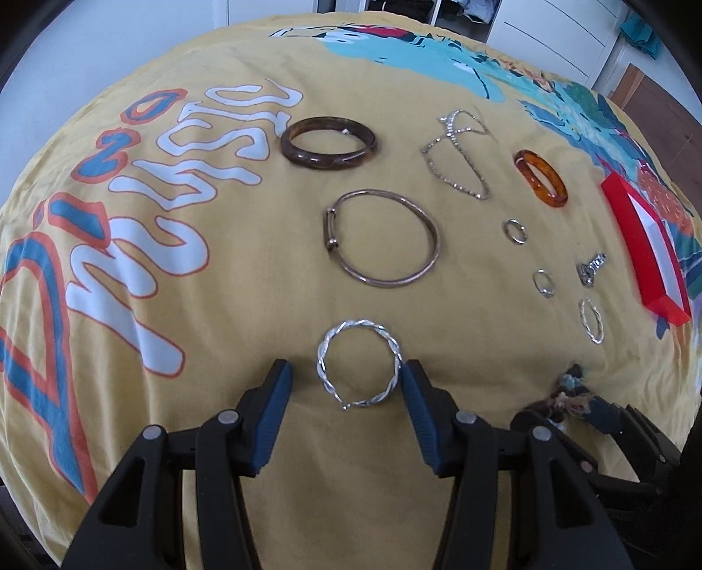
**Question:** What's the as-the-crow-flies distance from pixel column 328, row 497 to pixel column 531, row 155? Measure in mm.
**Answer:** 345 millimeters

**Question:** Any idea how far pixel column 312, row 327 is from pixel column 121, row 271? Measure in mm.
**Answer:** 109 millimeters

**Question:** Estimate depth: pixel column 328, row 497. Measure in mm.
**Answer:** 86 millimeters

